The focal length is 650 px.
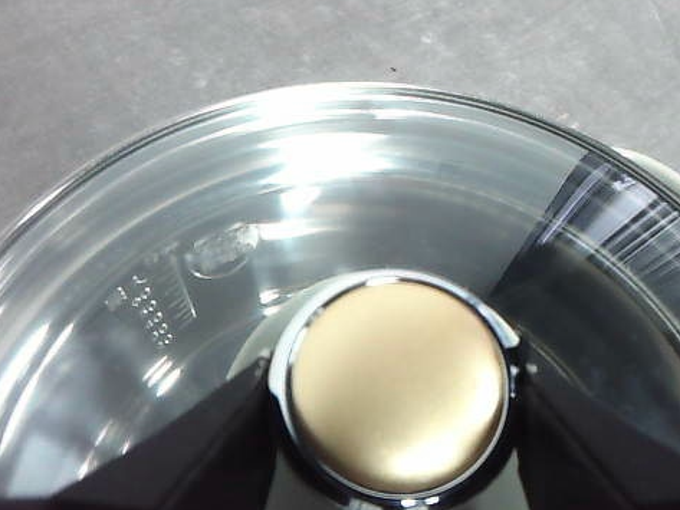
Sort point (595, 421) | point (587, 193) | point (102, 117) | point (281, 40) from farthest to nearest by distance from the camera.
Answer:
point (281, 40), point (102, 117), point (587, 193), point (595, 421)

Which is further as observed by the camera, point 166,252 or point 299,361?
point 166,252

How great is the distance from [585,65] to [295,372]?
40.6 centimetres

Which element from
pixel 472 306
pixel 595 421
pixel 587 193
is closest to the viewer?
pixel 595 421

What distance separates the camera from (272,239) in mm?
195

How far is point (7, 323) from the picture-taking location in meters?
0.173

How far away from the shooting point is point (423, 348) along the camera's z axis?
113 mm

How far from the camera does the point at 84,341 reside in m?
0.184

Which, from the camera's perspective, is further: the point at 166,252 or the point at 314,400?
the point at 166,252

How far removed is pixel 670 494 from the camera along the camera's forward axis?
2.98 inches

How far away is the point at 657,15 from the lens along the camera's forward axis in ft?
1.549

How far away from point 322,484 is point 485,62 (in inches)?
15.42

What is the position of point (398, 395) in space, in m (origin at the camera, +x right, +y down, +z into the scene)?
(0.010, 0.024, 0.109)

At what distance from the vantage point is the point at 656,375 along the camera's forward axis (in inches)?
6.78

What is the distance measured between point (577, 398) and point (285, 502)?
57 mm

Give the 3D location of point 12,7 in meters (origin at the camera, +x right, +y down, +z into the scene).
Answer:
(-0.225, -0.171, 0.468)

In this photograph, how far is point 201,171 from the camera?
0.190 m

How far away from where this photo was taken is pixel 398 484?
103 millimetres

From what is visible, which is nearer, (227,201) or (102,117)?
(227,201)

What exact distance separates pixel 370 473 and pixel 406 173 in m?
0.108

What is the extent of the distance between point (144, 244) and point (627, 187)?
5.36 inches

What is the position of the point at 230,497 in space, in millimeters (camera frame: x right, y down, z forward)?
(-17, 38, 106)
